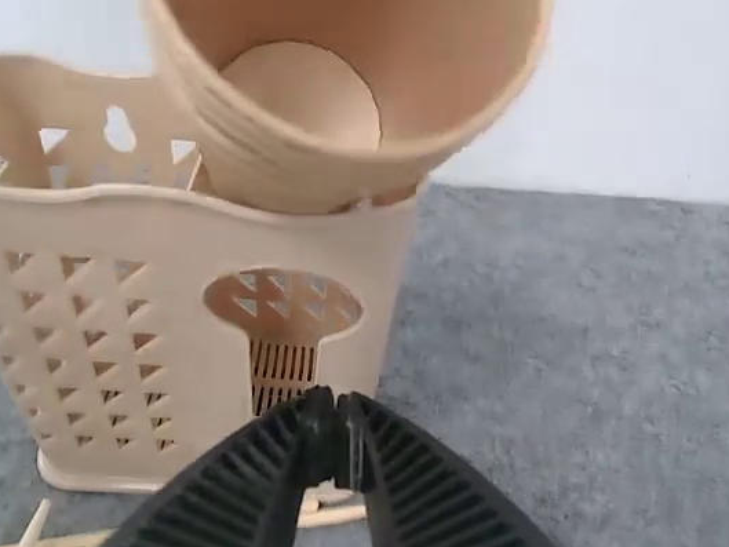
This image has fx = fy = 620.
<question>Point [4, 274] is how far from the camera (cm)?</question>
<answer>Approximately 19.4 cm.</answer>
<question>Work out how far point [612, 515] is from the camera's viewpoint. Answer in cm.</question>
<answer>About 27.5 cm.</answer>
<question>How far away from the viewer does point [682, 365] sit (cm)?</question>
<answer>It's roughly 34.6 cm from the lens.</answer>
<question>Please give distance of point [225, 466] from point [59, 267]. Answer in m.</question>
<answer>Just about 0.120 m.</answer>
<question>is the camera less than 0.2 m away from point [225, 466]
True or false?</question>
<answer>true</answer>
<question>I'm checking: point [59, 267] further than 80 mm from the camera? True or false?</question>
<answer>true</answer>
